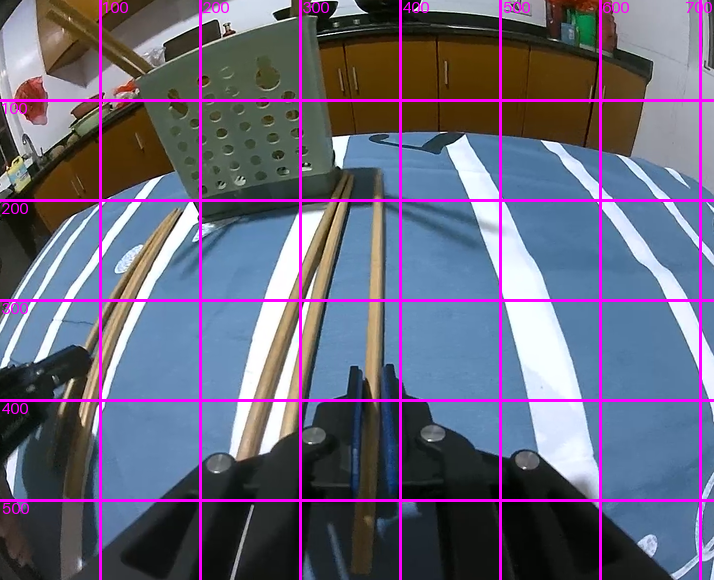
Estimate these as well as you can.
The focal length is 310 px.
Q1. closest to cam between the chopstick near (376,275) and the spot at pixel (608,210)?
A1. the chopstick near (376,275)

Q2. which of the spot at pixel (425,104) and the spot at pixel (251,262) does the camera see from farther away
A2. the spot at pixel (425,104)

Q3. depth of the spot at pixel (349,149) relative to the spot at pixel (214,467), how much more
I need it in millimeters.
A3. 236 mm

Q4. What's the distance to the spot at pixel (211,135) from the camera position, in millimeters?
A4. 185 mm

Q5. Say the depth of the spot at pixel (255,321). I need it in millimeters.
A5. 163 mm

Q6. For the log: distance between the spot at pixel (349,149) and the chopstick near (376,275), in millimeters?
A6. 190 mm

